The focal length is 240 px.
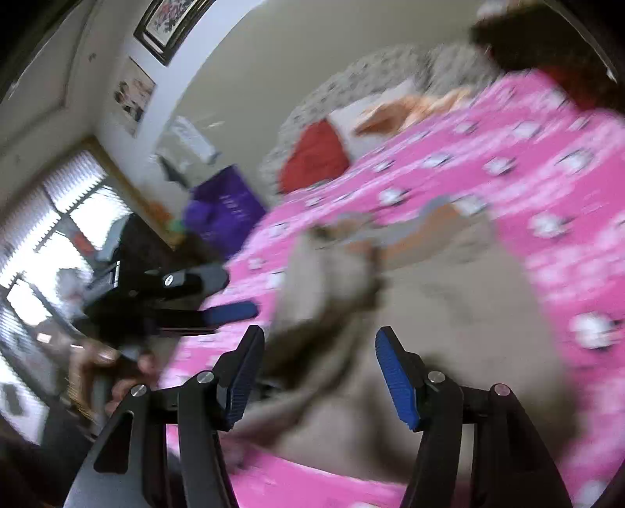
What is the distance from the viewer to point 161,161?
1.780 m

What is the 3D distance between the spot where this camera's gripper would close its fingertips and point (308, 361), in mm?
80

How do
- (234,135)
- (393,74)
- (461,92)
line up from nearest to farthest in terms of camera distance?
(461,92), (393,74), (234,135)

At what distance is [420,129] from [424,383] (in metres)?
0.562

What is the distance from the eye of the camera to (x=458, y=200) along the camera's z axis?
0.265m

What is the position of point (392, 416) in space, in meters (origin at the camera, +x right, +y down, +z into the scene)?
(0.052, 0.103, 0.136)

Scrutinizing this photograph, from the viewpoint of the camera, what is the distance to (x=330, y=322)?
0.682 feet

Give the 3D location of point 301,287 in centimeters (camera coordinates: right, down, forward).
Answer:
(-1.5, 1.9, 22.3)

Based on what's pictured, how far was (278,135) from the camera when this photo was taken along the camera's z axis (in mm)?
1141

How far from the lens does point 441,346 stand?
0.170 metres

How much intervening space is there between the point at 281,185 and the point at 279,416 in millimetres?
1075

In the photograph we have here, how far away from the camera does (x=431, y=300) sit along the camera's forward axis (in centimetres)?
20.3

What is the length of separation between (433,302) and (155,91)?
2355mm

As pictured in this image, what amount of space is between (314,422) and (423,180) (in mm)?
335

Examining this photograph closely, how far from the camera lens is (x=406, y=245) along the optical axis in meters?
0.242

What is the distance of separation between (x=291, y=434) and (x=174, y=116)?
2.169 metres

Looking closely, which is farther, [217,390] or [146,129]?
[146,129]

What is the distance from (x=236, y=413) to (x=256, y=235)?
0.596 m

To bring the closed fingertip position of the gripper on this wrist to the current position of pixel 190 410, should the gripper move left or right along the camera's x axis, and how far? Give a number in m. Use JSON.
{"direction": "left", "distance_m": 0.039}

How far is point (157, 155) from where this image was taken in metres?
1.740

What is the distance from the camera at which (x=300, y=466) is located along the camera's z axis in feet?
0.535

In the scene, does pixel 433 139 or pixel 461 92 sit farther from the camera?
pixel 461 92

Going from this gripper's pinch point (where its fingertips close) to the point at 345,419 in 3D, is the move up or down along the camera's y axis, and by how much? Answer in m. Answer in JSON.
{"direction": "down", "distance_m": 0.071}

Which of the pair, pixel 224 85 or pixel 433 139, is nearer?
pixel 433 139

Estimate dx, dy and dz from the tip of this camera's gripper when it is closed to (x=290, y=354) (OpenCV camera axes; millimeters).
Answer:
(-24, 40, 71)

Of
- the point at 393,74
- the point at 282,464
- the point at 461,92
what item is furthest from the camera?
the point at 393,74

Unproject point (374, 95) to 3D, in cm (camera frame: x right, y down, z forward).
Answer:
(22.4, -67.3, 75.0)
